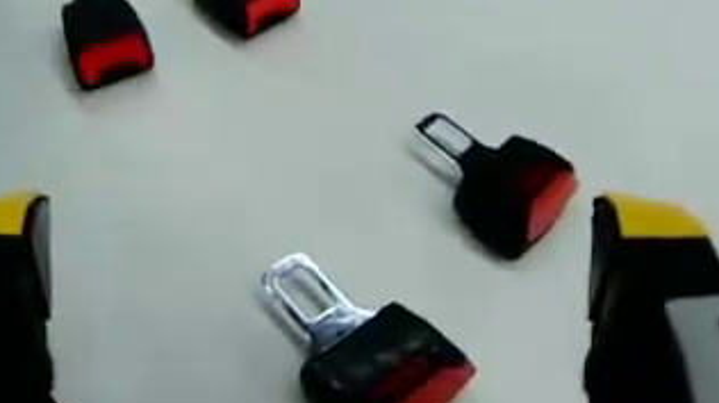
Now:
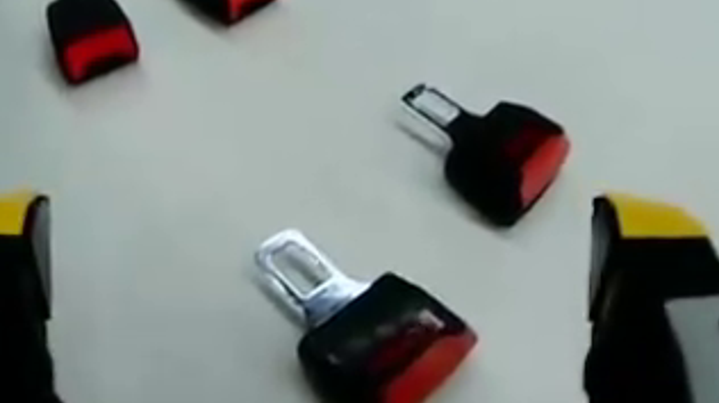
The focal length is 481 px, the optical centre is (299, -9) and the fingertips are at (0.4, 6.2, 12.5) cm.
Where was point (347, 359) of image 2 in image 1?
[350, 385]
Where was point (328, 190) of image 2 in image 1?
[338, 213]
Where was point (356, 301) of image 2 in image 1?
[360, 328]
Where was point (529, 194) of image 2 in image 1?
[535, 229]
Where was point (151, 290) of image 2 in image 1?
[156, 305]
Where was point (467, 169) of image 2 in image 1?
[476, 201]
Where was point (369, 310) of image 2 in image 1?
[374, 338]
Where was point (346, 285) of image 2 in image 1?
[352, 312]
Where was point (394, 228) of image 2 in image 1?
[401, 257]
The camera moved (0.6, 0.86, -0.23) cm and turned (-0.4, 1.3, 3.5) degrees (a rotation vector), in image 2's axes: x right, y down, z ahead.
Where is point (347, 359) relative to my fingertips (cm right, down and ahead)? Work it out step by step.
Match in image 1: (350, 385)
Lens distortion: too large to triangulate
Estimated depth ≈ 12.0 cm
Right of the camera ≈ 1.5 cm
Down from the camera ≈ 11.7 cm
Offset = (right, down, depth) - fingertips = (1.5, 11.7, 12.0) - (0.4, 6.2, 12.5) = (1.1, 5.5, -0.5) cm
Between the fingers? no
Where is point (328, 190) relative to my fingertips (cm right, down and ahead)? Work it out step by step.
Match in image 1: (338, 213)
Lens distortion: too large to triangulate
Estimated depth ≈ 20.8 cm
Right of the camera ≈ 1.4 cm
Down from the camera ≈ 9.1 cm
Offset = (right, down, depth) - fingertips = (1.4, 9.1, 20.8) - (0.4, 6.2, 12.5) = (1.0, 2.9, 8.3) cm
Between the fingers? no
